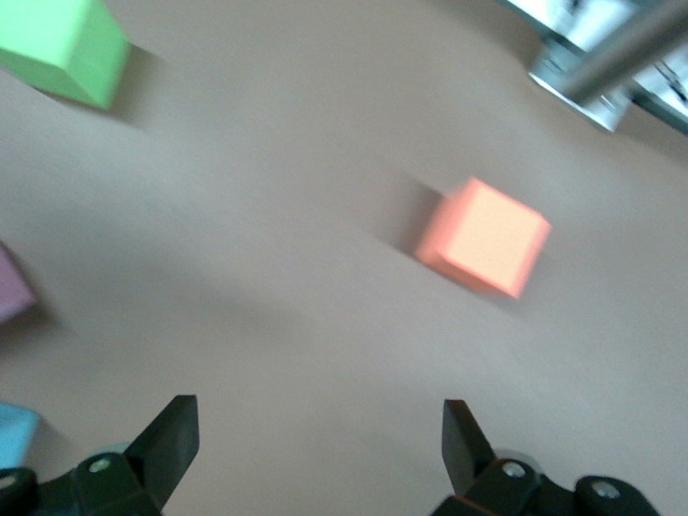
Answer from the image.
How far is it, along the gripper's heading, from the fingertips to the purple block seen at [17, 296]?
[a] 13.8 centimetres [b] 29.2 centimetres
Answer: a
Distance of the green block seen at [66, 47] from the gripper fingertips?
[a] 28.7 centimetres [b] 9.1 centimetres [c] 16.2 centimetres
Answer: a
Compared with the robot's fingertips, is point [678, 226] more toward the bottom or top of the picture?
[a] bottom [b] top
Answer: b
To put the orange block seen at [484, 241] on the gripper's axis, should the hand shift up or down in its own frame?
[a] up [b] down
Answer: a
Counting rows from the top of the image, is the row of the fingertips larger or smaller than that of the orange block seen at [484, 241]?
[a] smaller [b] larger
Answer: b
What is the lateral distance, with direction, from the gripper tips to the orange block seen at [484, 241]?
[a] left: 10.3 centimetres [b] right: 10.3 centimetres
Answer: b
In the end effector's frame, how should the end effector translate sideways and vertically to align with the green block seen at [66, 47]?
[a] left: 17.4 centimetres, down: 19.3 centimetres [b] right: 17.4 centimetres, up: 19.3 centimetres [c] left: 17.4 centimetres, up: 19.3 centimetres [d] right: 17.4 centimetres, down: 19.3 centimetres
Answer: c
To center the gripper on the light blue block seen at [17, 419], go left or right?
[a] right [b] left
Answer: b
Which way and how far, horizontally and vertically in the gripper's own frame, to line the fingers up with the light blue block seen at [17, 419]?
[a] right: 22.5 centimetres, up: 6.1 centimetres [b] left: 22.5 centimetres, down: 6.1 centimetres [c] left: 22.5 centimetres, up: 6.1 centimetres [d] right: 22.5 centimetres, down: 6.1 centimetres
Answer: b
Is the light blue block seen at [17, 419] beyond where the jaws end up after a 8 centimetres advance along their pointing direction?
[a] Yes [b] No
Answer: a
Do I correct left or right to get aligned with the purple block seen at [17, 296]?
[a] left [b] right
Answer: a
